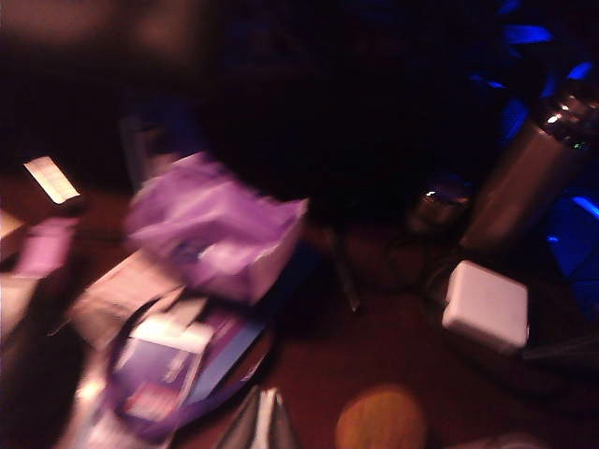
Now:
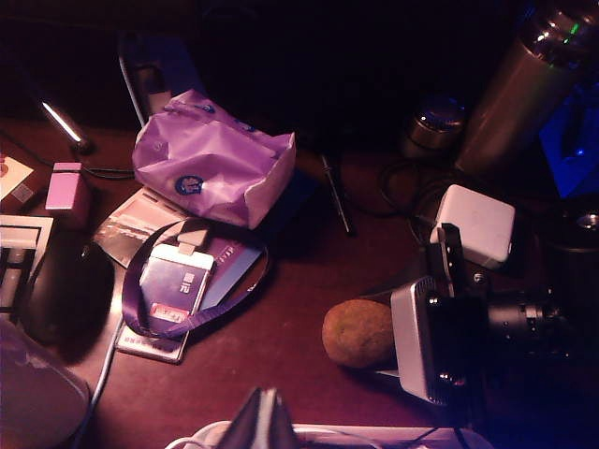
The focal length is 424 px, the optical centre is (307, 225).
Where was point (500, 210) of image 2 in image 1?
[514, 291]
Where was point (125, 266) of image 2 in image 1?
[104, 345]
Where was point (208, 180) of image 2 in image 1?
[209, 247]
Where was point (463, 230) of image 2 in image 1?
[477, 311]
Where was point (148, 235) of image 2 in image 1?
[131, 310]
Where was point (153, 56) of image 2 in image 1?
[156, 120]
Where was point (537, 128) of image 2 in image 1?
[547, 208]
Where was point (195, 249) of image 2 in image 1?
[185, 328]
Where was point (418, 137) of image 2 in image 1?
[423, 212]
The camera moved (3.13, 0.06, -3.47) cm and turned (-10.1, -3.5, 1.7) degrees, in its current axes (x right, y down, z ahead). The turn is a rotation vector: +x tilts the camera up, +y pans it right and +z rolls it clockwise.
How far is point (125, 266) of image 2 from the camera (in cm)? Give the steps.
Match in image 1: (104, 345)
Lens distortion: small
Corrected for the turn = (104, 345) rotated by (10.1, 3.5, -1.7) degrees = (143, 270)
Parallax in x = 143 − 125 = 18 px
Pixels from centre = 143 − 307 = -164 px
Depth = (focal length × move right − pixels from centre × move ahead) ÷ parallax = (424 × 3.13 − (-164) × (-3.47)) ÷ 18 = (1327.12 − 569.08) ÷ 18 = 758.04 ÷ 18 = 42.1 cm
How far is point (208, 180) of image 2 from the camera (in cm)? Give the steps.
Match in image 1: (209, 247)
Lens distortion: small
Corrected for the turn = (209, 247) rotated by (10.1, 3.5, -1.7) degrees = (235, 175)
Parallax in x = 235 − 208 = 27 px
Pixels from centre = 235 − 307 = -72 px
Depth = (focal length × move right − pixels from centre × move ahead) ÷ parallax = (424 × 3.13 − (-72) × (-3.47)) ÷ 27 = (1327.12 − 249.84) ÷ 27 = 1077.28 ÷ 27 = 39.9 cm
